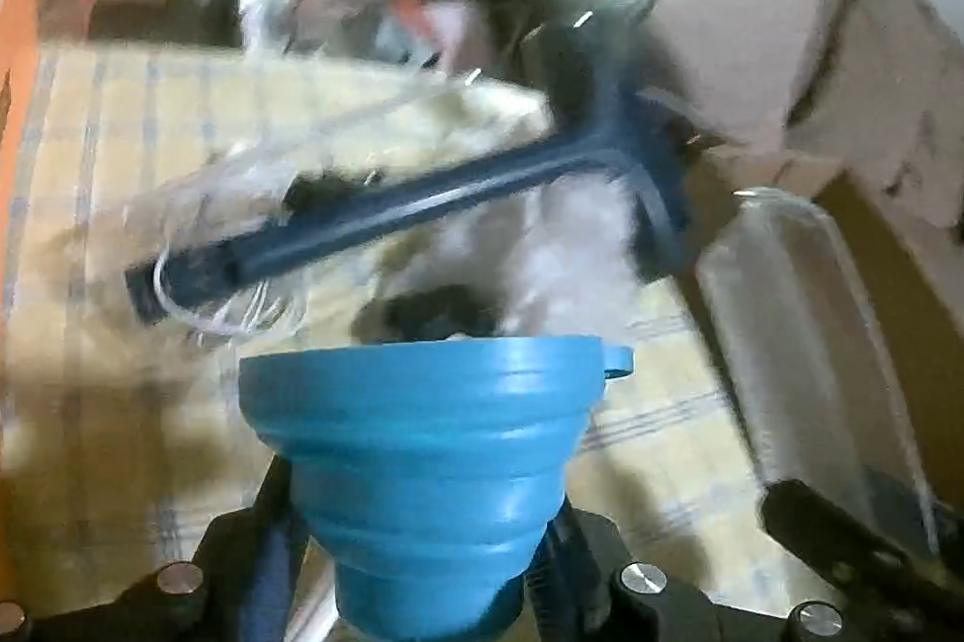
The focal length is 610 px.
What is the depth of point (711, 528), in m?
0.26
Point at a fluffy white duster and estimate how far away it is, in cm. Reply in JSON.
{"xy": [543, 255], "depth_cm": 24.2}
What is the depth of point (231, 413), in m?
0.22
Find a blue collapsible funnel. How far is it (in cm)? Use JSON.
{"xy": [427, 455], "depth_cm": 7.8}
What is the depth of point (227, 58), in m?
0.34
